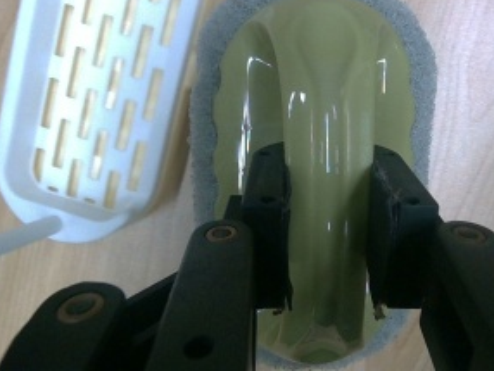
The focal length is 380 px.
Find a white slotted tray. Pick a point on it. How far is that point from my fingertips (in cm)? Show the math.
Where the fingertips would meet: pixel (320, 189), depth ≈ 11.4 cm
White slotted tray: pixel (95, 94), depth ≈ 16.1 cm
Ahead = object depth - fingertip depth = 16.1 - 11.4 = 4.7 cm
Right of the fingertips ≈ -9.3 cm
Down from the fingertips ≈ -3.8 cm
Straight-line distance = √(ahead² + right² + down²) = √(4.7² + (-9.3)² + (-3.8)²) = 11.1 cm
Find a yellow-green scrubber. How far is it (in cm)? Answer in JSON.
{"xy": [329, 87], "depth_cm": 9.0}
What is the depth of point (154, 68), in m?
0.157
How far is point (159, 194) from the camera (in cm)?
16.7
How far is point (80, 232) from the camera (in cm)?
15.3
